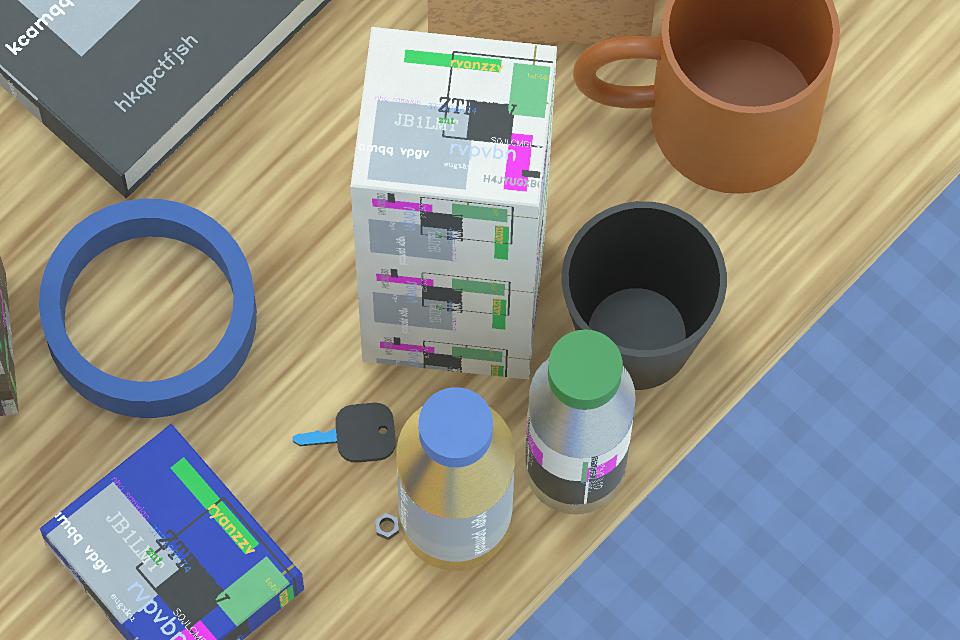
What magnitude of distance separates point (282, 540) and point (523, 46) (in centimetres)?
27.8

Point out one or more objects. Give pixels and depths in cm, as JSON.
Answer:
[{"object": "box", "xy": [172, 549], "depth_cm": 168.4}, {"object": "mug", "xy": [732, 71], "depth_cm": 178.3}]

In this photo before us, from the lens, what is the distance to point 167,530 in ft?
5.534

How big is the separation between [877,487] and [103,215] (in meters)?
0.851

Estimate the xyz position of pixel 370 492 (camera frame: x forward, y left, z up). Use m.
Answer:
(1.722, 0.048, -0.075)

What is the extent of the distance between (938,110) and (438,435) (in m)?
0.328

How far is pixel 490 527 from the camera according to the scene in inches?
65.51

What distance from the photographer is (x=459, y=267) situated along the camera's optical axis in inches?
63.41

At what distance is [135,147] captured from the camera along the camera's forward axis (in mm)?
1743

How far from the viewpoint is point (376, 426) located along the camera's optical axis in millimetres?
1728

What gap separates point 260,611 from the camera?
5.519ft

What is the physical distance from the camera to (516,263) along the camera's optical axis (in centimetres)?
159.9

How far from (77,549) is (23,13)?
0.821 feet

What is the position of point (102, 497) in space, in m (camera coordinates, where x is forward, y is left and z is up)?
(1.691, 0.162, -0.076)

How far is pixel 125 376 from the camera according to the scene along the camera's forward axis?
173.8 centimetres

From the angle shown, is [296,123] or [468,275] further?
[296,123]

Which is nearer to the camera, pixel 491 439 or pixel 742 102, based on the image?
pixel 491 439
